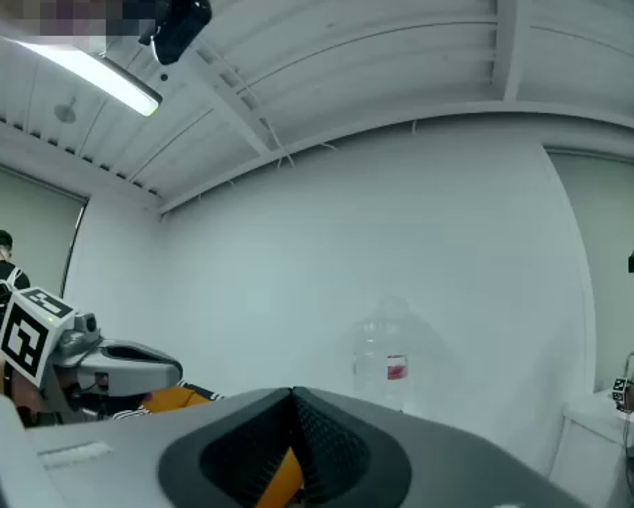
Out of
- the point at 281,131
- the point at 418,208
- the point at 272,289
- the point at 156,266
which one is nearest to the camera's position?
the point at 418,208

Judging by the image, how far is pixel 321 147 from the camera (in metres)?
1.810

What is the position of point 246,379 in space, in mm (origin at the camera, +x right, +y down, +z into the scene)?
(-526, 951, 1352)

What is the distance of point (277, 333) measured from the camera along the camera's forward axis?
139.2 cm

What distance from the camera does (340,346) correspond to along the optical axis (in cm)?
120.3

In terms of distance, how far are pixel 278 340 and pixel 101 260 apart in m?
2.273

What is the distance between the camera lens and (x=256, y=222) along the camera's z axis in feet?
5.945

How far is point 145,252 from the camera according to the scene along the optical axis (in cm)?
218.9

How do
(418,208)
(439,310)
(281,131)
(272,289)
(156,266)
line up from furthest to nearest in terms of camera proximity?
1. (156,266)
2. (281,131)
3. (272,289)
4. (418,208)
5. (439,310)

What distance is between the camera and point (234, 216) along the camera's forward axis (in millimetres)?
1961

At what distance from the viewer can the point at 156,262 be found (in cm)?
230.8

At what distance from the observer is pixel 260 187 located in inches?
76.59

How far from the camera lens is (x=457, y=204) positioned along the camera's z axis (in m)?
1.237

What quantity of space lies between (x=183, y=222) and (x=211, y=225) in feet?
2.008

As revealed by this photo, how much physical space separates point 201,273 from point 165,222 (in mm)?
1325

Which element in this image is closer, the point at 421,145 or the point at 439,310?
the point at 439,310

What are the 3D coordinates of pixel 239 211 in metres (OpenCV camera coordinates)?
(-0.741, -0.431, 1.957)

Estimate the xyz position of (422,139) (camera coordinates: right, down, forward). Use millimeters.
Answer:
(813, -884, 1473)

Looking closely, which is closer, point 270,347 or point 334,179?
point 270,347

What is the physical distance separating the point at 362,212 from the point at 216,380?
5.865ft

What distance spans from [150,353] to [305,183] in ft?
5.598

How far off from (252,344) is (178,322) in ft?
3.492
